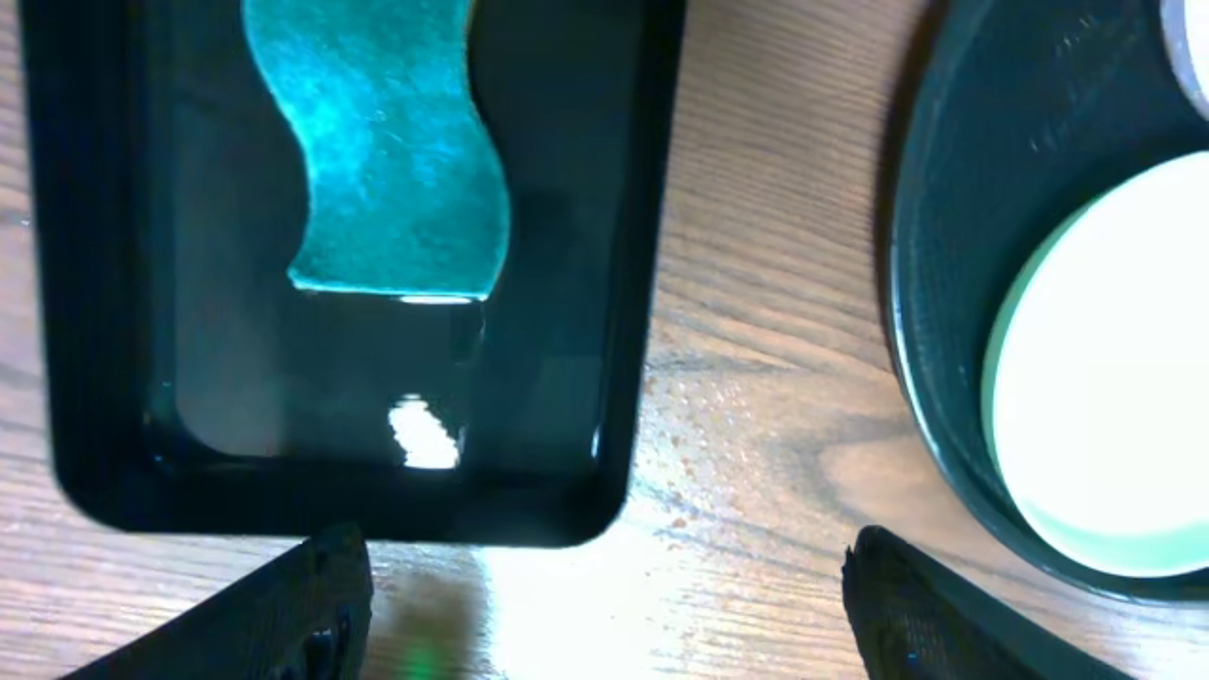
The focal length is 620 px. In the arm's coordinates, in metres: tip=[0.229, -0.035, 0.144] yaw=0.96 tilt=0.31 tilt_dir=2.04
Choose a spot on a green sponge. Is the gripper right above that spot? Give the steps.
Green sponge: at (359, 57)
Going straight down, the gripper lands at: (549, 355)
Gap right in the image ≈ -0.060 m
Gap up in the image ≈ 0.102 m
Image right, in the arm's axes = (cos(yaw), sin(yaw)) = (cos(0.96), sin(0.96)) = (0.574, 0.819)
Image up, in the arm's axes = (-sin(yaw), cos(yaw)) = (-0.819, 0.574)
Move = gap right × image right + gap up × image up = -0.060 × (0.574, 0.819) + 0.102 × (-0.819, 0.574) = (-0.118, 0.009) m
Goal = tip + move = (0.229, -0.035) + (-0.118, 0.009) = (0.111, -0.026) m
Distance to move = √((-0.118)² + 0.009²) = 0.118 m
Lined up (within 0.02 m)? 0.118 ≥ 0.02, so no
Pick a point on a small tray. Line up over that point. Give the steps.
Small tray: at (261, 403)
Going straight down, the gripper lands at: (549, 355)
Gap right in the image ≈ -0.109 m
Gap up in the image ≈ -0.017 m
Image right, in the arm's axes = (cos(yaw), sin(yaw)) = (cos(0.96), sin(0.96)) = (0.574, 0.819)
Image up, in the arm's axes = (-sin(yaw), cos(yaw)) = (-0.819, 0.574)
Move = gap right × image right + gap up × image up = -0.109 × (0.574, 0.819) + (-0.017) × (-0.819, 0.574) = (-0.049, -0.099) m
Goal = tip + move = (0.229, -0.035) + (-0.049, -0.099) = (0.180, -0.134) m
Distance to move = √((-0.049)² + (-0.099)²) = 0.110 m
Already lined up (within 0.02 m)? 0.110 ≥ 0.02, so no
